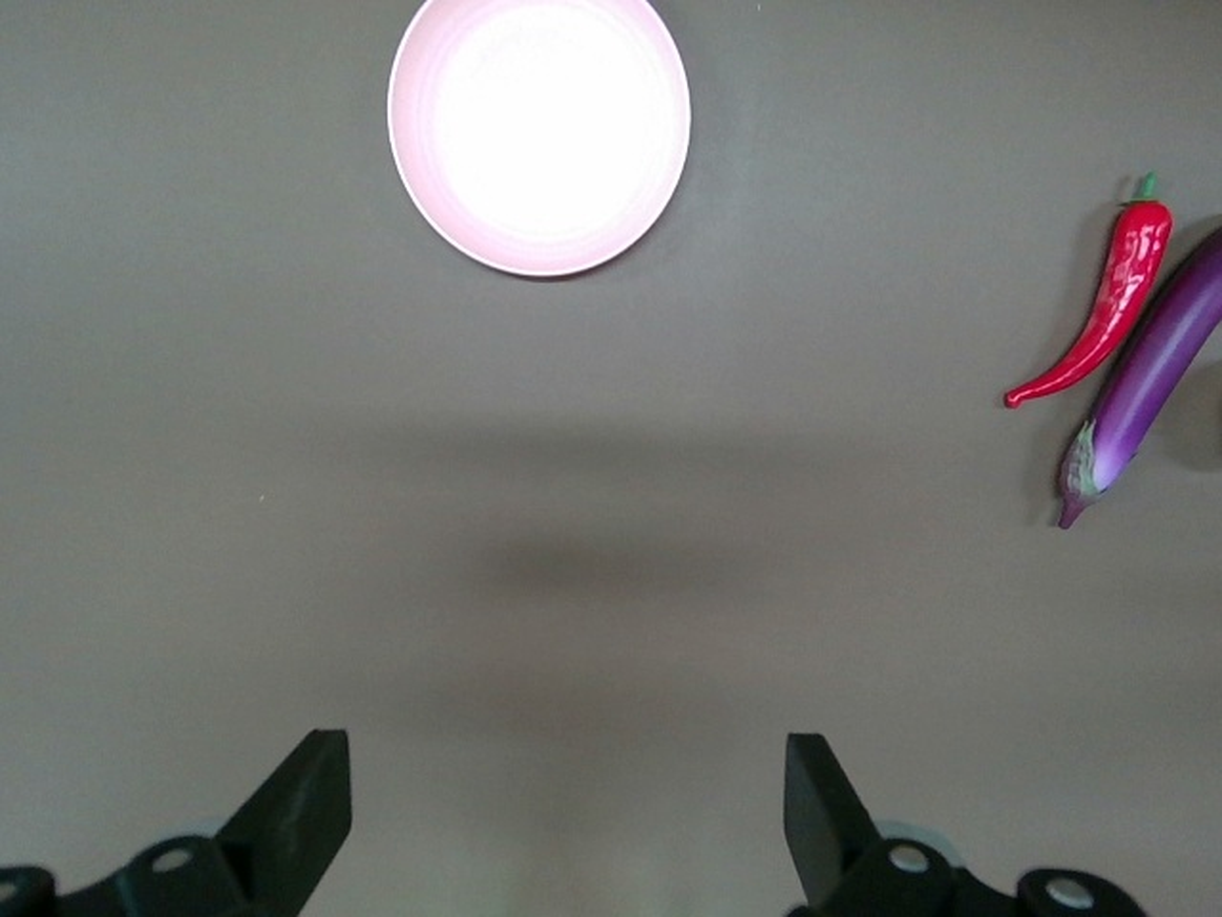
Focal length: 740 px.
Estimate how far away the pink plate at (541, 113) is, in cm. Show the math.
Physical size: about 19.3 cm
Edges: (392, 138), (688, 138)
Apparent size = 688 - 392 = 296 px
Distance from the camera = focal length * physical size / apparent size = 740 * 19.3 / 296 = 48.2 cm
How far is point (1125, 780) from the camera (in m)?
0.616
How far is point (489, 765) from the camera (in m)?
0.614
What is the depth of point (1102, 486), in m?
0.528
